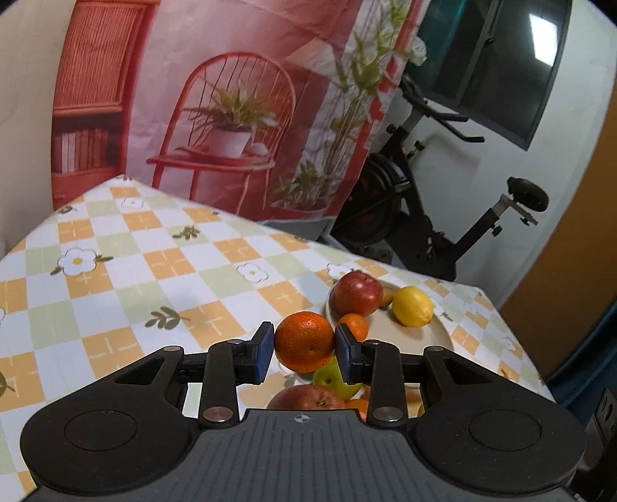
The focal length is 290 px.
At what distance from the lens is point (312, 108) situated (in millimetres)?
932

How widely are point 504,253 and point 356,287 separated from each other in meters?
1.291

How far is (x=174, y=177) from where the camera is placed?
769mm

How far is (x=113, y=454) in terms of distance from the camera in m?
0.039

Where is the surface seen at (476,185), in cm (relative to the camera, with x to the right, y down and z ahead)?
(90.2, -39.1, 124.6)

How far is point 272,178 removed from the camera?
103.1 centimetres

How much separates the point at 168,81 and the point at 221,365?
75.4 cm

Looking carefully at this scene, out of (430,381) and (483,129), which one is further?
(483,129)

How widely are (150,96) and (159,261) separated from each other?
0.514 m

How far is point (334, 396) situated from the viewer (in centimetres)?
20.8

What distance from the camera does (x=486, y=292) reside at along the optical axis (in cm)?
128.8

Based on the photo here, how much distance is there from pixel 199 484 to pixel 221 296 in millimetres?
299

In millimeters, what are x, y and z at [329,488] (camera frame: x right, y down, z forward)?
(5, 41, 39)

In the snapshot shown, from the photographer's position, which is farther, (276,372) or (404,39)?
(404,39)

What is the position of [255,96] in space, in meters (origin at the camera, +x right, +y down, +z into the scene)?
(-0.139, -0.499, 0.761)

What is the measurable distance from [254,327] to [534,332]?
2.965 ft

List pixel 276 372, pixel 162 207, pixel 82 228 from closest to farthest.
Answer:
1. pixel 276 372
2. pixel 82 228
3. pixel 162 207

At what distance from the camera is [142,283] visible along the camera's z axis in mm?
294

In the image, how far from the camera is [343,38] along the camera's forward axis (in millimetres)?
780

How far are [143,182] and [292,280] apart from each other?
0.586m

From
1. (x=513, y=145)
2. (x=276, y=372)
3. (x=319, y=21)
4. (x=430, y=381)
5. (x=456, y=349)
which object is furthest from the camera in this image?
(x=513, y=145)

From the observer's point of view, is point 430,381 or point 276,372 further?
point 276,372

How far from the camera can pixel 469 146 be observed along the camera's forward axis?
1235 millimetres
